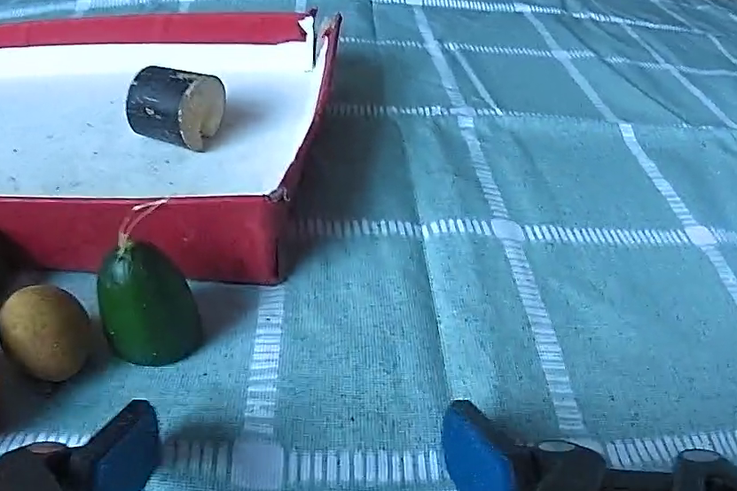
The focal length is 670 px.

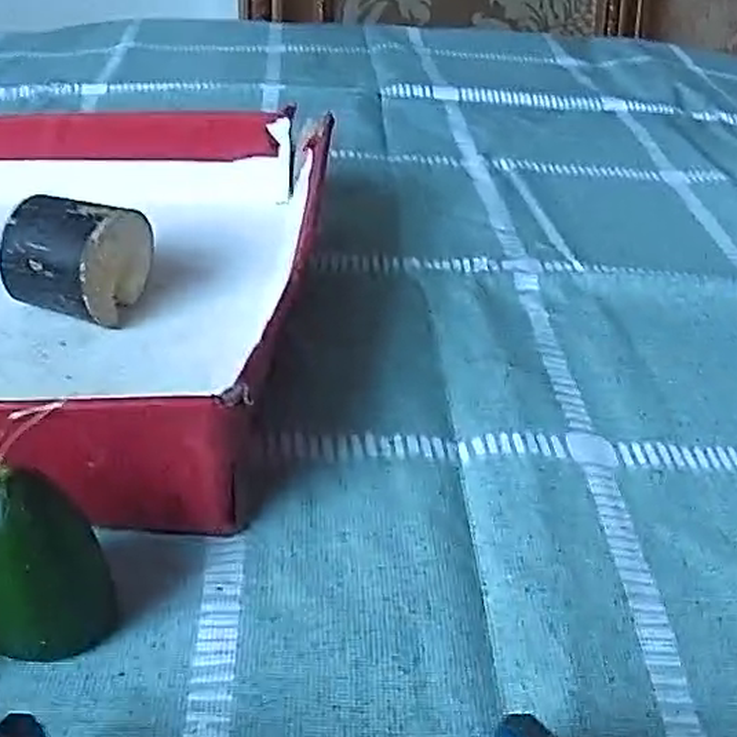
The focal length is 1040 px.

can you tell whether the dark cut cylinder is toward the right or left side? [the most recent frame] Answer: Left.
